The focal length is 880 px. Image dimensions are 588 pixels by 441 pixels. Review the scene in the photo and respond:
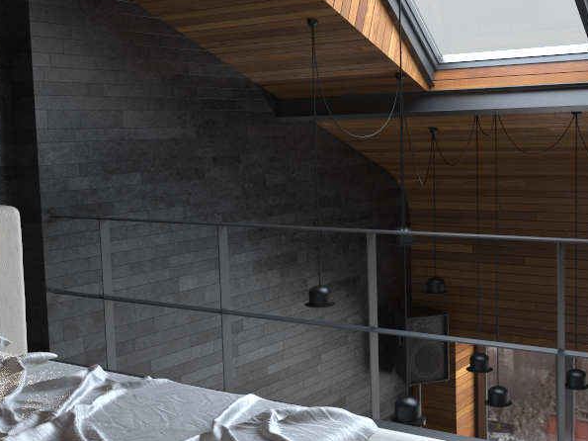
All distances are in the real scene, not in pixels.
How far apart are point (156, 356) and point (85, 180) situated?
1396 mm

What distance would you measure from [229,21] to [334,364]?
3527 millimetres

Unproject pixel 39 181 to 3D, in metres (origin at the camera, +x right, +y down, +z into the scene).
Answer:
(-1.55, -0.24, 5.42)

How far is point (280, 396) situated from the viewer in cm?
747

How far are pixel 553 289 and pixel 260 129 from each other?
334 cm

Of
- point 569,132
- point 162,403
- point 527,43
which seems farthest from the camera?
point 569,132

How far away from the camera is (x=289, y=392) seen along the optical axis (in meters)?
7.57

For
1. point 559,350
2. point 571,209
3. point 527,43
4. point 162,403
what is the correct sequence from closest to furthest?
1. point 162,403
2. point 559,350
3. point 527,43
4. point 571,209

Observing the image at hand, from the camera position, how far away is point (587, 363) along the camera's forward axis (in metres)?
8.70

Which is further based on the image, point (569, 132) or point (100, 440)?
point (569, 132)

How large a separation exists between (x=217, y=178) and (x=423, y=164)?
8.02 feet

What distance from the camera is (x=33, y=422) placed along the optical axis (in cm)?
232

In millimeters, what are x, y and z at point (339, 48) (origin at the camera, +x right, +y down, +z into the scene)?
(317, -1190, 6075)

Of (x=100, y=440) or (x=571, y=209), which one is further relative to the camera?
(x=571, y=209)

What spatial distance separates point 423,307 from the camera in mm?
8960

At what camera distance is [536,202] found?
829 centimetres

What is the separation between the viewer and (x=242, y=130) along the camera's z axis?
695cm

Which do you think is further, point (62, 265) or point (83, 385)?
point (62, 265)

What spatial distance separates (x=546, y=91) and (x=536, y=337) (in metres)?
3.29

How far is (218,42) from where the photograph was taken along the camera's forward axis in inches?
251

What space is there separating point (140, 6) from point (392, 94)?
198 cm

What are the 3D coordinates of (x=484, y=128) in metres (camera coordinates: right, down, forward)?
(1.55, -0.75, 7.04)

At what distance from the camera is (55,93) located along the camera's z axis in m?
5.50
